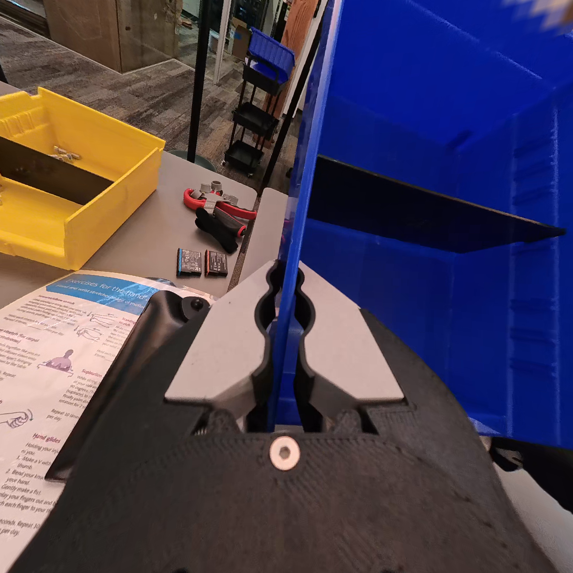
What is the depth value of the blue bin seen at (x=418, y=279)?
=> 22.3 cm
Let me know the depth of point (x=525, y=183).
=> 19.9 cm
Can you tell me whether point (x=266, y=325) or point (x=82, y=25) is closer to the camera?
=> point (x=266, y=325)
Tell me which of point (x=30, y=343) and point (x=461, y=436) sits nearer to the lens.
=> point (x=461, y=436)
